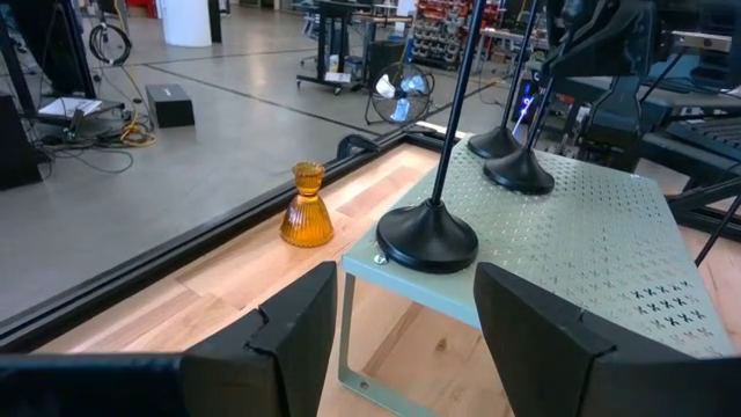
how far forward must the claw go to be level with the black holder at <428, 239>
134 millimetres
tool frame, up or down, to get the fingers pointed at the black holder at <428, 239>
Down
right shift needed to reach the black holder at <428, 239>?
Yep
